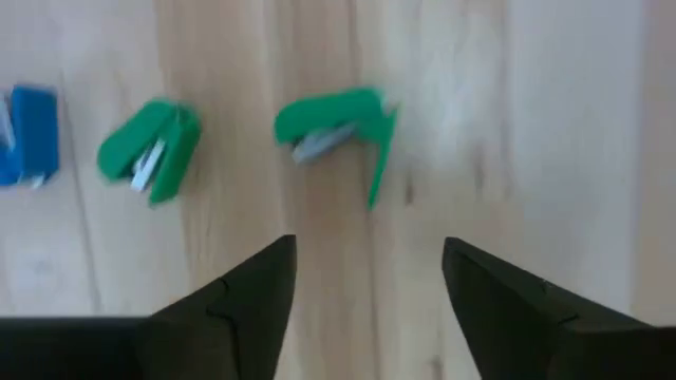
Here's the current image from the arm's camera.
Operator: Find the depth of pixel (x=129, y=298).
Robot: About 0.150 m
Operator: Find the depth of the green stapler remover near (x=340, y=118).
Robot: About 0.114 m
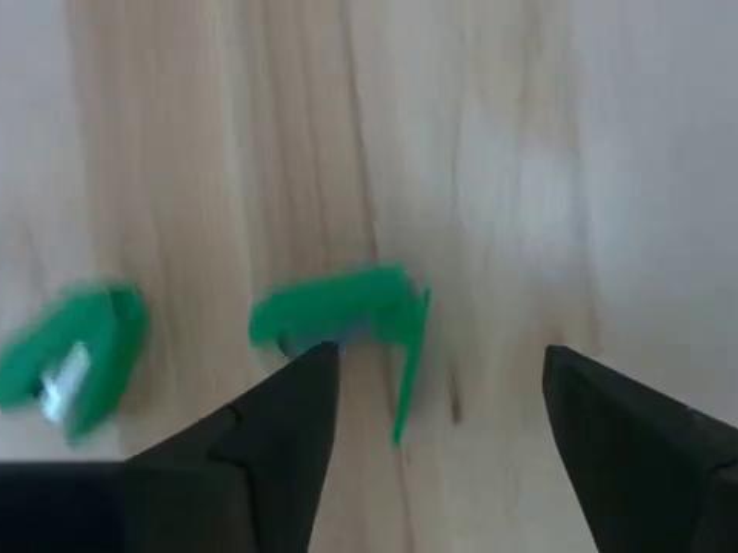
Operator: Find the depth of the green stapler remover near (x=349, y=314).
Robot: About 0.114 m
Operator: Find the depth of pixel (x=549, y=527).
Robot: About 0.124 m
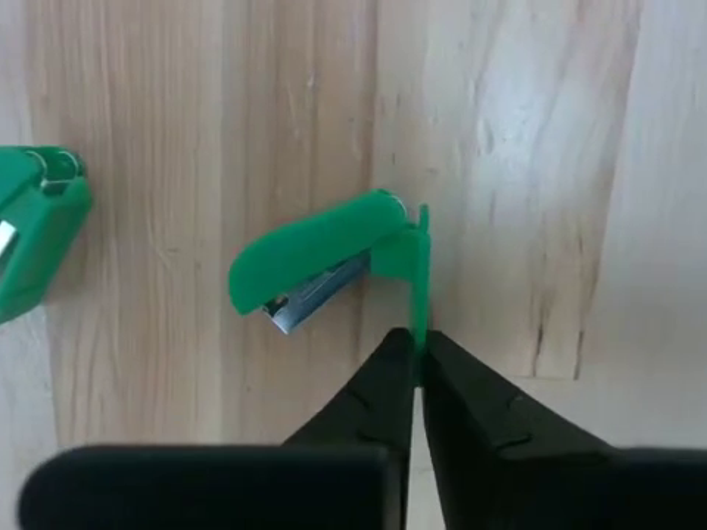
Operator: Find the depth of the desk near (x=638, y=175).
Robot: About 0.102 m
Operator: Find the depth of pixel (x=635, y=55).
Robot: About 0.097 m
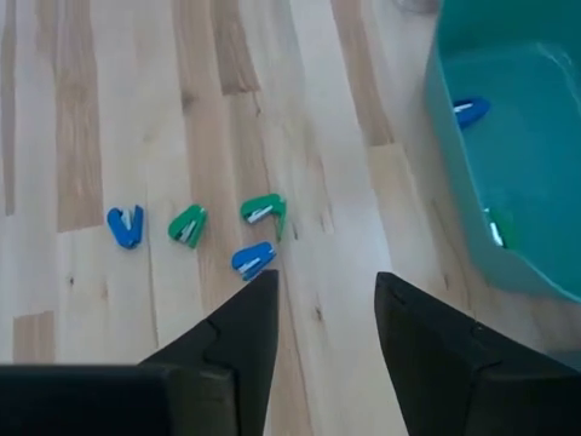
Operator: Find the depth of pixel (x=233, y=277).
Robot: About 0.360 m
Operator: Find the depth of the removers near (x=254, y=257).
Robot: About 0.348 m
